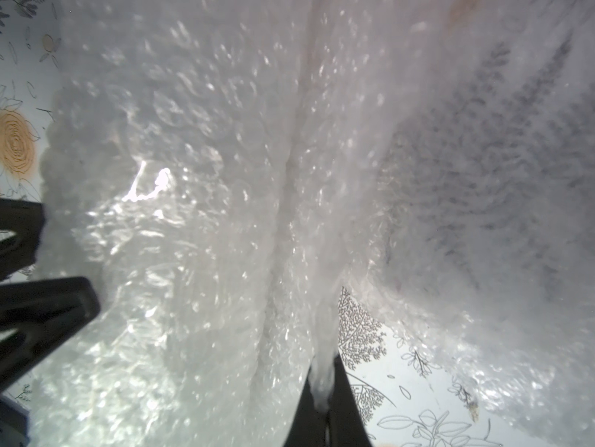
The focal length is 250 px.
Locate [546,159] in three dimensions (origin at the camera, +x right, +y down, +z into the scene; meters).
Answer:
(0.103, -0.024, 0.093)

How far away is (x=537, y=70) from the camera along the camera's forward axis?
0.090 m

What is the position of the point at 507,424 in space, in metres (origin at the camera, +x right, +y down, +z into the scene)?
(0.108, 0.096, 0.116)

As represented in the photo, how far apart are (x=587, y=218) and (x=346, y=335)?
12.0 centimetres

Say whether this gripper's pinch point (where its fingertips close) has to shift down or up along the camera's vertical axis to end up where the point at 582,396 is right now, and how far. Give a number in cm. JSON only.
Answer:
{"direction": "down", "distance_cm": 2.3}

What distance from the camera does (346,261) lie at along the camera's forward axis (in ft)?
0.422

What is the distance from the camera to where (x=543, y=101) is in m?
0.091

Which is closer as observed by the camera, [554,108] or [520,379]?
[554,108]

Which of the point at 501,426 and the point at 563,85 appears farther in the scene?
the point at 501,426

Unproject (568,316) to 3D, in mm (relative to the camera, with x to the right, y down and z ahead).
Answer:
(120, 38, 98)

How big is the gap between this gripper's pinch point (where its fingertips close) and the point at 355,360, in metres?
0.056

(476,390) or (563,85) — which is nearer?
(563,85)

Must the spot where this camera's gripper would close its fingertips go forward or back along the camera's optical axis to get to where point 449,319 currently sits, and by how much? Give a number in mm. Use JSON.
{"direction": "forward", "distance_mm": 23}

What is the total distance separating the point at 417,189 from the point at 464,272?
0.043 metres

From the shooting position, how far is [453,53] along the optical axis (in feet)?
0.327

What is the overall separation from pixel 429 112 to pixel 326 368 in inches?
4.20

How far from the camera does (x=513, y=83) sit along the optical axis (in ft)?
0.307

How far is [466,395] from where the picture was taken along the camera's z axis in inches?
4.78

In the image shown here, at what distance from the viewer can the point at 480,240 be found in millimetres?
106

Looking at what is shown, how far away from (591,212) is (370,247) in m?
0.091

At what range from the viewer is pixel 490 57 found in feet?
0.312

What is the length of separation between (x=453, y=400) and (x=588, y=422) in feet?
0.189

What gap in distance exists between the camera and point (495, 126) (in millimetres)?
98

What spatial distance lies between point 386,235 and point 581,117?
87 mm

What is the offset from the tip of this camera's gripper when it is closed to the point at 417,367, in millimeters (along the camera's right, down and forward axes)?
(54, 21, 34)
